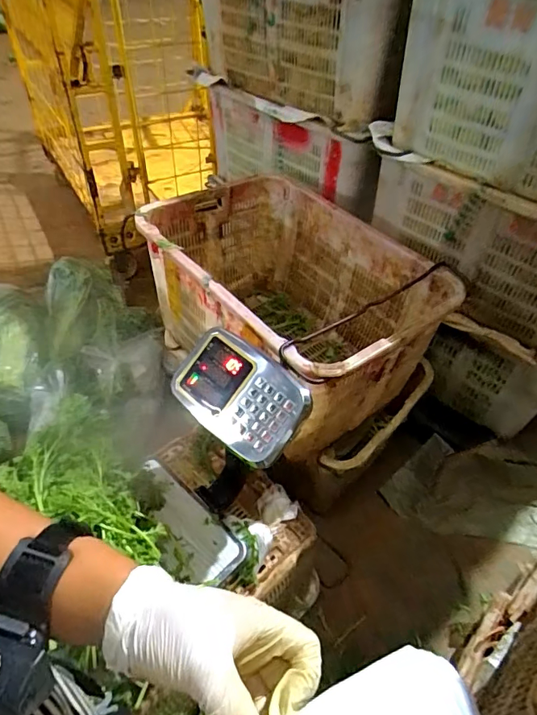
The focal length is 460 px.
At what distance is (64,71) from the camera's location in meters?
1.458

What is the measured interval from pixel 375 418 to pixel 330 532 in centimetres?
35.4

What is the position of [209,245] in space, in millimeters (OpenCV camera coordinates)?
(-169, -318, 1312)

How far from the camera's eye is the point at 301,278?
56.25 inches

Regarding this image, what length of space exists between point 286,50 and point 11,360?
119.3 cm

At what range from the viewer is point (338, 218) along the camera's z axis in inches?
46.14

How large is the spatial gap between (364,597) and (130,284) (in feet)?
4.974

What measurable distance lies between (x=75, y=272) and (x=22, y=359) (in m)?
0.420

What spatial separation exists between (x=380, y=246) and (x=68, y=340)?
3.483 feet

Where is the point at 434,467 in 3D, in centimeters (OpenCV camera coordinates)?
(49.7, 33.0, 138.4)

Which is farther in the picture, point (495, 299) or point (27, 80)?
point (27, 80)

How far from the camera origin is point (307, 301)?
1374 mm

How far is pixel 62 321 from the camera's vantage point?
1.687m

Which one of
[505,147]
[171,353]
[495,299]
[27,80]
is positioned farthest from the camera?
[27,80]

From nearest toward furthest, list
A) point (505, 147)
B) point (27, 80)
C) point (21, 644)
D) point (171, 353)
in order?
1. point (21, 644)
2. point (505, 147)
3. point (171, 353)
4. point (27, 80)

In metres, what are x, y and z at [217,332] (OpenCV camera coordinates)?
(-0.089, -0.043, 0.802)

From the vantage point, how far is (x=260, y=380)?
74.0cm

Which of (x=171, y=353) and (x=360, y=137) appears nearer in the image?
(x=360, y=137)

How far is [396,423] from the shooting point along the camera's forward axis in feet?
3.776

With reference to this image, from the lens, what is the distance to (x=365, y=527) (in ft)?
4.363

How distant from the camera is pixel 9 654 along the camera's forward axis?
26.0 centimetres

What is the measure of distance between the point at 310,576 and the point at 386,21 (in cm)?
130.8

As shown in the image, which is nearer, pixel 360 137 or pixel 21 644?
pixel 21 644
